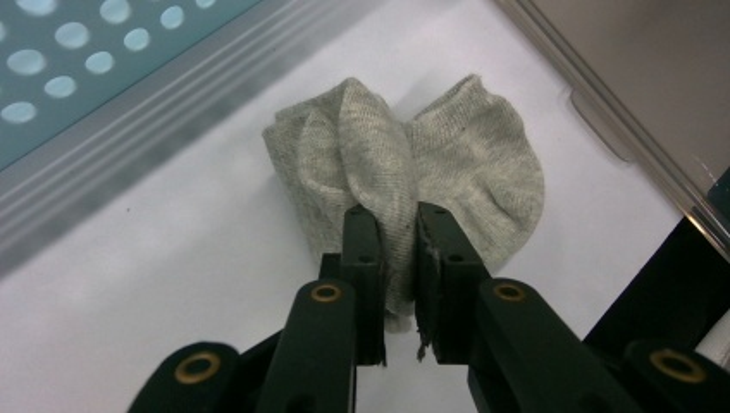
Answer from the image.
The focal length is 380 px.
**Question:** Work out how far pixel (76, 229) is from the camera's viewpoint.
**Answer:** 139 mm

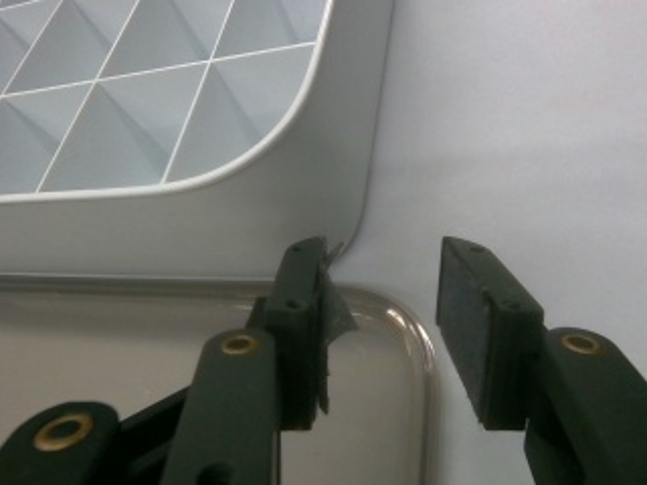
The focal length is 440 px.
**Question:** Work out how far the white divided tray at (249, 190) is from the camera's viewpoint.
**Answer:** 125 mm

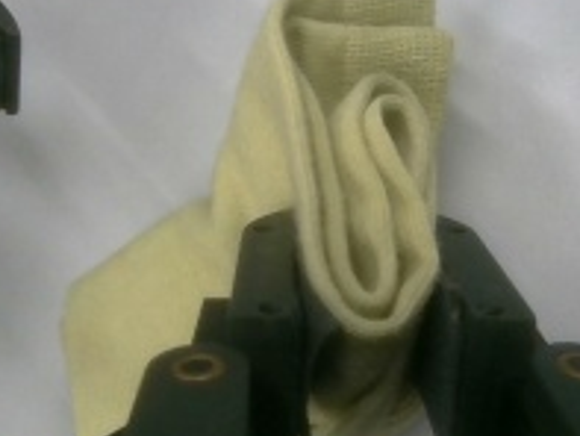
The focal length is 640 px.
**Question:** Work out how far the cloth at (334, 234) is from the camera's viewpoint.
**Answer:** 81 mm

